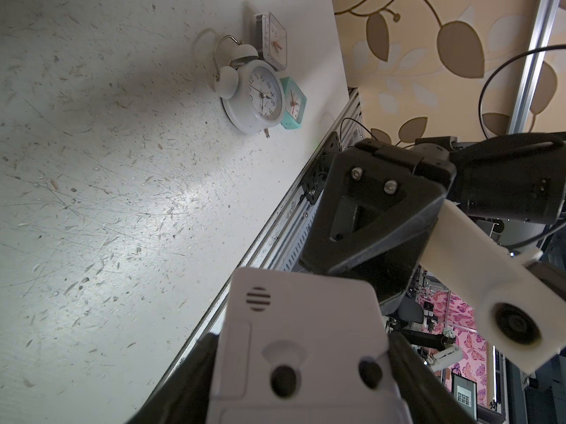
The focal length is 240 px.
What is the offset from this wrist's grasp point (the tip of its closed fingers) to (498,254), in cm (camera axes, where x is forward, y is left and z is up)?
(1.8, -10.3, 3.0)

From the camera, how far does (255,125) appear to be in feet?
1.089

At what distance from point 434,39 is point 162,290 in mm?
747

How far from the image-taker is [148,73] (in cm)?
25.4

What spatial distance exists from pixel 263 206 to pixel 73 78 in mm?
263

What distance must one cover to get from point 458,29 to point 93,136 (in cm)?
72.5

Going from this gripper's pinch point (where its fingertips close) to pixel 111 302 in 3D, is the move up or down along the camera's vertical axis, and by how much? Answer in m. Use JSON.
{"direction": "down", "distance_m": 0.033}

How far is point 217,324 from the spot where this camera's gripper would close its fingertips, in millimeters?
293

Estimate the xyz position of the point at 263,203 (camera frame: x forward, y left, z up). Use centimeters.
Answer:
(41.1, 3.1, 1.3)

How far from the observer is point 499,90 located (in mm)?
542

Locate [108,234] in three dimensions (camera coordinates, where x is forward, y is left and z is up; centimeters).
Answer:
(24.0, 16.4, -2.0)

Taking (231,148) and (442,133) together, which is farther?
(442,133)

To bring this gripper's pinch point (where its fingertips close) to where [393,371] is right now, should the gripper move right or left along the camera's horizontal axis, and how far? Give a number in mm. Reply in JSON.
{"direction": "right", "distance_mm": 28}

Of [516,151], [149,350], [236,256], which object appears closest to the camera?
[516,151]

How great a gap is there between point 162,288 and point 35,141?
0.167 meters

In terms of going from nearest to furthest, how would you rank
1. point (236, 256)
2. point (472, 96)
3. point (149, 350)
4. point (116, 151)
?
point (116, 151), point (149, 350), point (236, 256), point (472, 96)

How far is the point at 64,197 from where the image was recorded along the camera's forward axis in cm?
21.3

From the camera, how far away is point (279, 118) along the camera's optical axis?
346mm

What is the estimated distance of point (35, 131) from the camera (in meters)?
0.197

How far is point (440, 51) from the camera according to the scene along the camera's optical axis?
0.555 meters

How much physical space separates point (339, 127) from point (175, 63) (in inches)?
17.76

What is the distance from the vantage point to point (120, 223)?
0.811 ft

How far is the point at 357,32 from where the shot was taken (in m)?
0.621

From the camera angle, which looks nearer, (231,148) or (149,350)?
(149,350)

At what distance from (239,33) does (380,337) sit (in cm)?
39.2

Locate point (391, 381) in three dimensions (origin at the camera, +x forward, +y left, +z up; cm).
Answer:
(6.9, -3.3, -4.8)

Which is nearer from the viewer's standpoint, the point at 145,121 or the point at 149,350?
the point at 145,121
